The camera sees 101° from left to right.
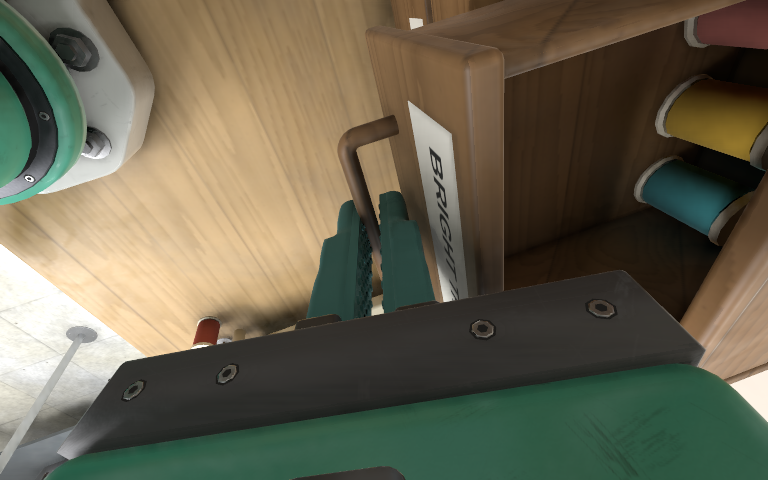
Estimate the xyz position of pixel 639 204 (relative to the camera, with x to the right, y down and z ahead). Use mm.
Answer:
(158, -22, 198)

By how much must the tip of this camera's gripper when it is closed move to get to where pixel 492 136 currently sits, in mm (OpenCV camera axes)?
(24, -6, -94)

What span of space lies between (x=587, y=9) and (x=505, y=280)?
135mm

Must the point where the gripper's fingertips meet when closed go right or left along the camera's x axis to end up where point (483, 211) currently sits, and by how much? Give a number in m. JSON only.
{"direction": "right", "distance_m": 0.025}

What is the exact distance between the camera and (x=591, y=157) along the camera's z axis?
0.550ft

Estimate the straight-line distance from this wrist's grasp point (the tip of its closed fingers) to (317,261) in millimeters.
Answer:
287

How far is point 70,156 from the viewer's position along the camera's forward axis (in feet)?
0.681

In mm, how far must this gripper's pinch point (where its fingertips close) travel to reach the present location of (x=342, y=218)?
23

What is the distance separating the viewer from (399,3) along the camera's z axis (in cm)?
25.1

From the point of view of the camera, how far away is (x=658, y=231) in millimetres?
185

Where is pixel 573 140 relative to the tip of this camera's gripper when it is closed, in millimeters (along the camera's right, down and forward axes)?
(98, -37, 7)

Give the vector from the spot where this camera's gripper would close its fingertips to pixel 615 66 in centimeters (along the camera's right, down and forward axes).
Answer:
(10.7, -6.4, -1.1)

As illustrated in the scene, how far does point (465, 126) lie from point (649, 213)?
8.02 inches

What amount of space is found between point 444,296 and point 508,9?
0.338 feet

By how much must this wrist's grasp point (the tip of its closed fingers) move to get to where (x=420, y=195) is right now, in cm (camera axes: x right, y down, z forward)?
(1.7, -0.4, -3.7)

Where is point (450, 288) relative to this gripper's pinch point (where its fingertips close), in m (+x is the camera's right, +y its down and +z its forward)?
(0.028, 0.030, -0.035)

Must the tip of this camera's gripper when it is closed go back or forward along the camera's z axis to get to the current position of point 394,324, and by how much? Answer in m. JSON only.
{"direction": "back", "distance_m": 0.088}

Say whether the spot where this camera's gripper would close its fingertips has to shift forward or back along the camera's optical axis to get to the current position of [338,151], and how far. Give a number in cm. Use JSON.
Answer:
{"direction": "back", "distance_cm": 3.7}

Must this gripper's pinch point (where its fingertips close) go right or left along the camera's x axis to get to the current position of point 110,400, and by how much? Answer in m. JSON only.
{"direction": "left", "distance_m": 0.051}

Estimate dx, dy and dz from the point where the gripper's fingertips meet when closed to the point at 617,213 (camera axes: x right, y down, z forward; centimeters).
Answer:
(14.9, -0.4, 4.6)
